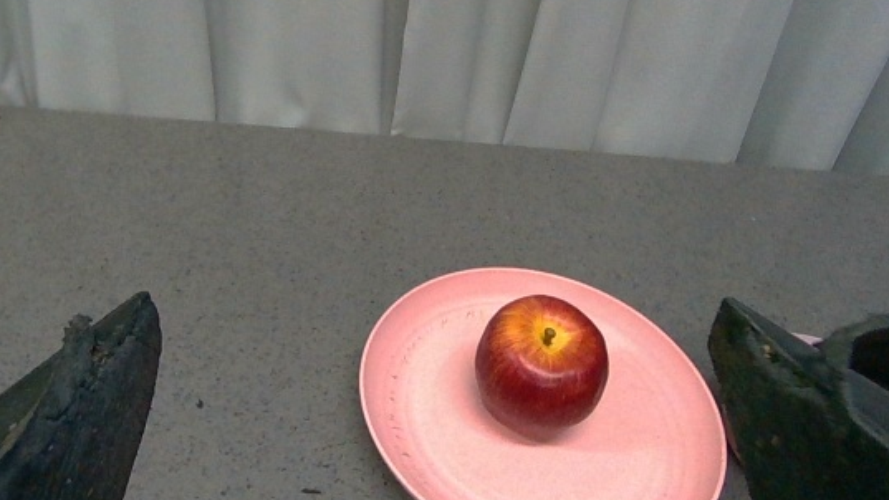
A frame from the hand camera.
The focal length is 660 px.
> how far and which way, in camera directions (left/right, up/down, forward/back), is the apple at [540, 353] from the plate at [606, 497]? Round it.
4 centimetres to the left, then 8 centimetres up, then 0 centimetres forward
> At a 10 centimetres opening, is the apple narrow enough for the gripper fingers? Yes or no?
Yes
